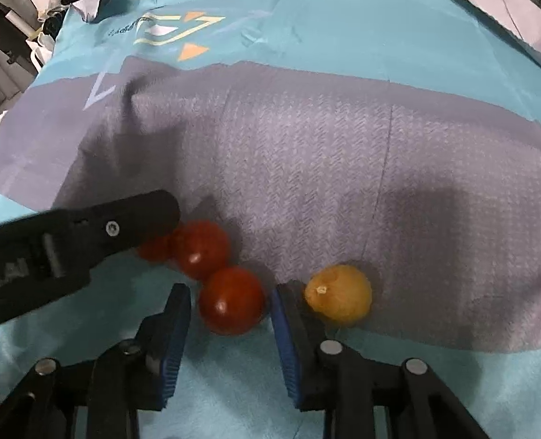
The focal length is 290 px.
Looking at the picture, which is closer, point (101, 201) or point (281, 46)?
point (101, 201)

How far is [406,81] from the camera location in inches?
6.84

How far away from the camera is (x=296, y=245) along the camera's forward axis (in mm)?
136

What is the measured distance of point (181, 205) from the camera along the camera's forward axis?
0.503 ft

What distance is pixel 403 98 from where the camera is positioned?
0.141m

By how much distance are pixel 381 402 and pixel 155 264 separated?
0.406 feet

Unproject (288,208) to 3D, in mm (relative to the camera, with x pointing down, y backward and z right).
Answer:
(-5, -141, 9)

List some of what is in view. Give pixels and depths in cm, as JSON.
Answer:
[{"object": "red tomato", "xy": [233, 301], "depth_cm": 11.0}]

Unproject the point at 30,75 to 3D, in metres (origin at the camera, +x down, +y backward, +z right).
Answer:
(-0.905, -1.140, -1.429)

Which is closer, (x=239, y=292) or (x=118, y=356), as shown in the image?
(x=118, y=356)

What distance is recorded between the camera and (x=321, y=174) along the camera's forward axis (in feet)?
0.454

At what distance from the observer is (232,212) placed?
14.6 cm

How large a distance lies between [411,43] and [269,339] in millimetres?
258

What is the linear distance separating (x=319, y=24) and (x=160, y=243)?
24.5cm

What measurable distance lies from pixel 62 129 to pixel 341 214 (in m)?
0.262

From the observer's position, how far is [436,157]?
0.125 m

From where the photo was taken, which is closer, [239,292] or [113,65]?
[239,292]

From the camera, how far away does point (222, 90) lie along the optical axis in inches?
6.11
